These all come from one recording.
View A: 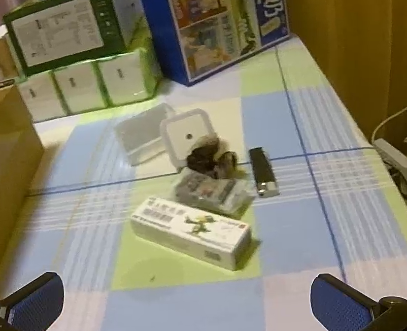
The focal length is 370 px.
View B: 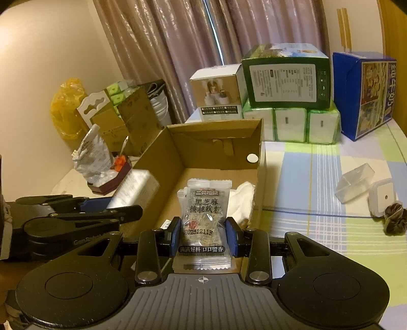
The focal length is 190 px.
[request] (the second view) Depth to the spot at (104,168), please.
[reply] The spot at (104,168) lies at roughly 105.0 cm from the camera.
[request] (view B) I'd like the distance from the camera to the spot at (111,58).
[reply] The spot at (111,58) is at a depth of 150.4 cm.
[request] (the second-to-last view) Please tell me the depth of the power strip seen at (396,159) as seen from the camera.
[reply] The power strip seen at (396,159) has a depth from the camera of 78.8 cm.
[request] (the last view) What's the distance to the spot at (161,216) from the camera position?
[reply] The spot at (161,216) is at a depth of 39.4 cm.
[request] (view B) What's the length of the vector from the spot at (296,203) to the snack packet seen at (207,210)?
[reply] In the real scene, the spot at (296,203) and the snack packet seen at (207,210) are separated by 26.4 cm, point to point.
